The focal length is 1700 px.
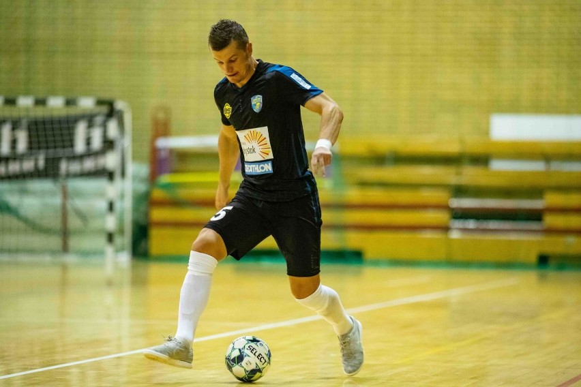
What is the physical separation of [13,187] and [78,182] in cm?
113

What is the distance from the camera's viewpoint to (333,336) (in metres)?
12.9

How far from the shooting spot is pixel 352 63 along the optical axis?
32000mm

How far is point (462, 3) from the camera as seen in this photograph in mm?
31297

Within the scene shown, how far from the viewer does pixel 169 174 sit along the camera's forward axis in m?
31.8

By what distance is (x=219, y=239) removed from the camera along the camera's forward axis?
361 inches

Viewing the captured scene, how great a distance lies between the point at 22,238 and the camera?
94.9ft

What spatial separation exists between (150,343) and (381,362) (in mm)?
2097

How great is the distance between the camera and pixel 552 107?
3087cm

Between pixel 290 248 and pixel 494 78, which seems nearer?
pixel 290 248

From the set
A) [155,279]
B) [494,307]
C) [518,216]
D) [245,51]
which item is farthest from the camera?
[518,216]

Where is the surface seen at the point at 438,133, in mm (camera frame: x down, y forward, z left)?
(-1122, 31578, -2744)

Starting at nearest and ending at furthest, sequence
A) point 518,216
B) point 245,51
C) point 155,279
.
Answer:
point 245,51 < point 155,279 < point 518,216

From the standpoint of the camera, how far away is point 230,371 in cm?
912

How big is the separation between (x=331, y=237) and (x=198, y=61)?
4860mm

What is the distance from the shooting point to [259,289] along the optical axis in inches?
809

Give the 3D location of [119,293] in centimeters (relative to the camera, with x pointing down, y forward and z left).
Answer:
(113, 1916, 193)

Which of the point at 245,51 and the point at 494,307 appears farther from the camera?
the point at 494,307

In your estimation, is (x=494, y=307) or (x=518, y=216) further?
(x=518, y=216)

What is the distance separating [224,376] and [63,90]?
2403 centimetres

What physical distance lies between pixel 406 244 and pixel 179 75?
6065 millimetres

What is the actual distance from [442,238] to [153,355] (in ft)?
70.0

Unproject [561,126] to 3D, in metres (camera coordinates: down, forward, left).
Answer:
(-1.20, 30.41, -4.85)
